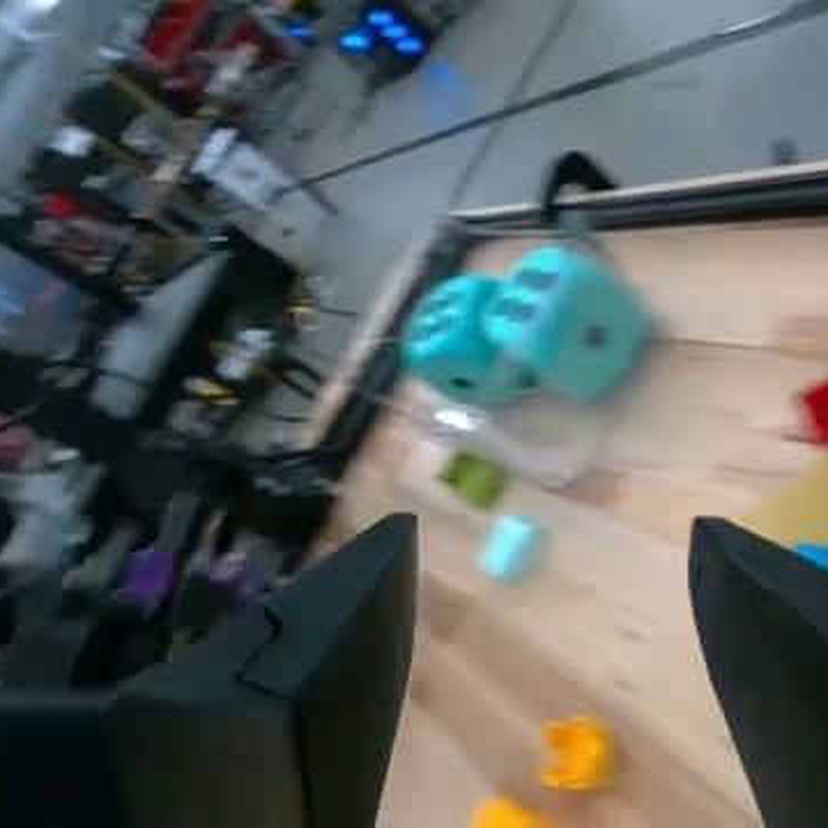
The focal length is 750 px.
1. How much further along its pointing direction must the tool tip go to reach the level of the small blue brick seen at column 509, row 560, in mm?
339 mm in the pointing direction.
